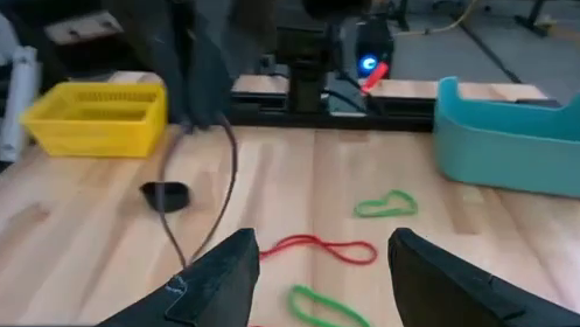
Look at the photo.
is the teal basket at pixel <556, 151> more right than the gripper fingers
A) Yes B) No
A

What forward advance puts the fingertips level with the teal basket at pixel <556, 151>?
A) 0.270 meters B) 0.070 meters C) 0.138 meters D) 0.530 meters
A

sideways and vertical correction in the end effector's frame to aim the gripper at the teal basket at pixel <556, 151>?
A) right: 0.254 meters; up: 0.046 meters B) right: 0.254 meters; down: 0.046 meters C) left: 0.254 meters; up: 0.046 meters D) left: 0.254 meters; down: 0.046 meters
B

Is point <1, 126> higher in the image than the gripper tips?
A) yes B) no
A

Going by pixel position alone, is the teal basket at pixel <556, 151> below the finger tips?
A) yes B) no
B

